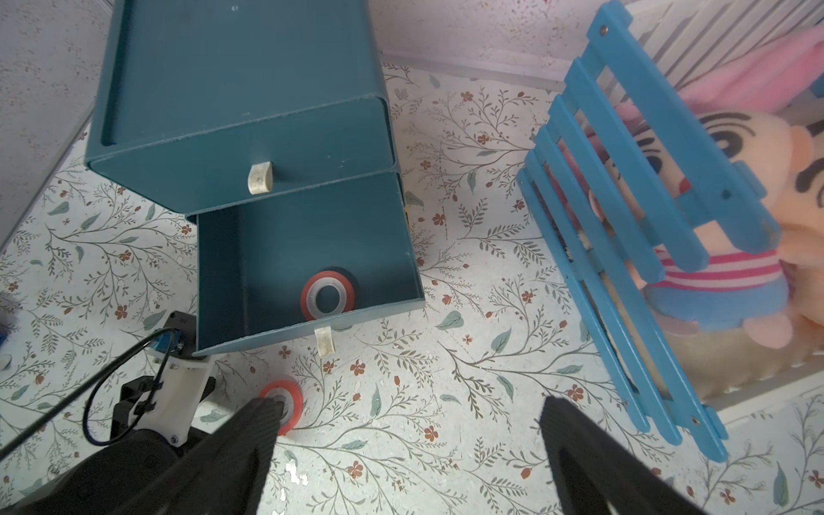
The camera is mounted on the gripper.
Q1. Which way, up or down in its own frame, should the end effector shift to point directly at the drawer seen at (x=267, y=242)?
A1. Down

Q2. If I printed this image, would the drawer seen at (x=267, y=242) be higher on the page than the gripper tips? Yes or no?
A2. Yes

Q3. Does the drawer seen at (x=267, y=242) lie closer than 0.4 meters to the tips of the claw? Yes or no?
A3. Yes

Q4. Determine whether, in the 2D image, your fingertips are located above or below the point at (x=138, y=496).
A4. Above

